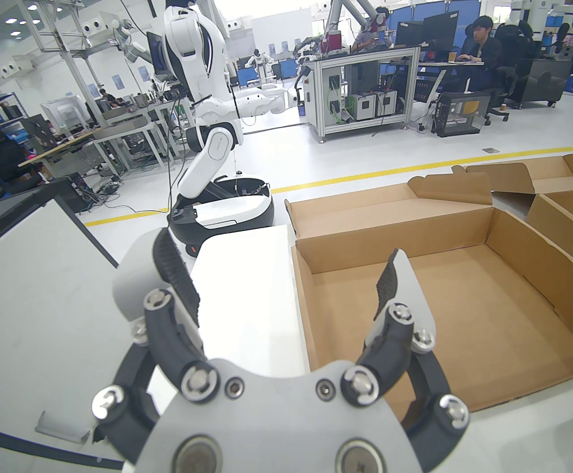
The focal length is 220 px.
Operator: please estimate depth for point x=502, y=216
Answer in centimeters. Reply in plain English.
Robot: The camera is separated from point x=502, y=216 by 29.4 cm.
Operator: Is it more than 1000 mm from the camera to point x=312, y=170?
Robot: Yes.
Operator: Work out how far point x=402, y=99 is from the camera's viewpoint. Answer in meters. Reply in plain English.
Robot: The z-distance from the camera to point x=402, y=99 is 2.713 m.
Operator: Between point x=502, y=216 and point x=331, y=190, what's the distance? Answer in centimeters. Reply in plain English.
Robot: The segment joining point x=502, y=216 and point x=331, y=190 has a length of 172.1 cm.
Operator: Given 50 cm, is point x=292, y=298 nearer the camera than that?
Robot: Yes.
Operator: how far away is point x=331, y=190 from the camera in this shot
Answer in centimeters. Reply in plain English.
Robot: The camera sees point x=331, y=190 at a depth of 195.9 cm.
